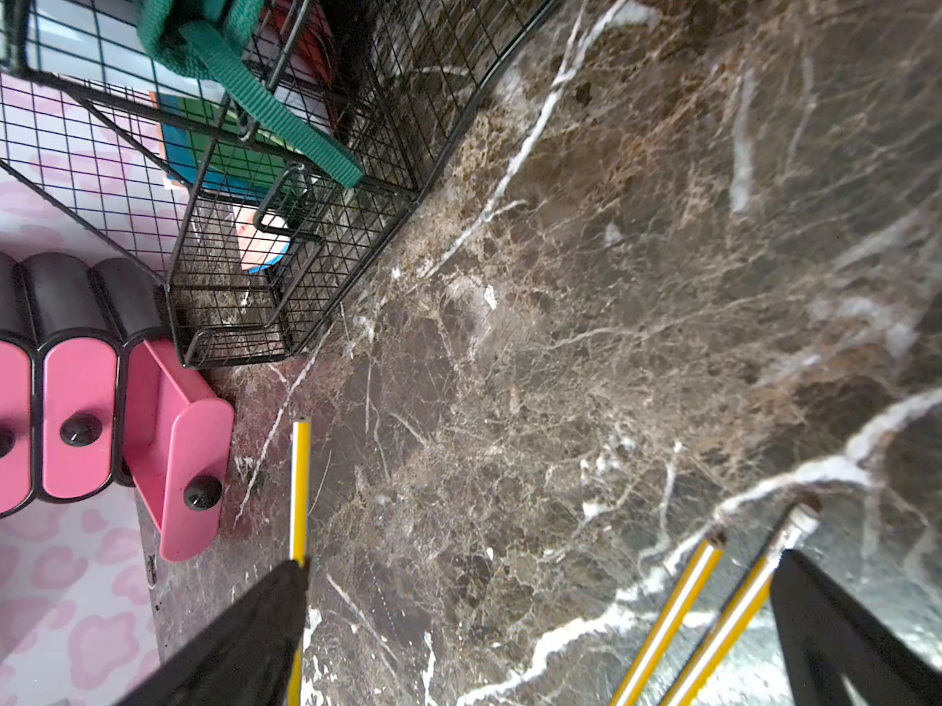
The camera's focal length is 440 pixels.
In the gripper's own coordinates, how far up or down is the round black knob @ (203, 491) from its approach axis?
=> 219 millimeters down
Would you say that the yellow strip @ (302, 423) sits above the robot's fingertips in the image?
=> yes
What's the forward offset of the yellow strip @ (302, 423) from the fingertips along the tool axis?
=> 199 millimeters
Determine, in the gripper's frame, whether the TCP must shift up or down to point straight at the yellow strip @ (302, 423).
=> down
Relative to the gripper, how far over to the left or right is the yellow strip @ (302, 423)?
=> 163 millimeters to the left
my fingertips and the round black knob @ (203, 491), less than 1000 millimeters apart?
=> yes
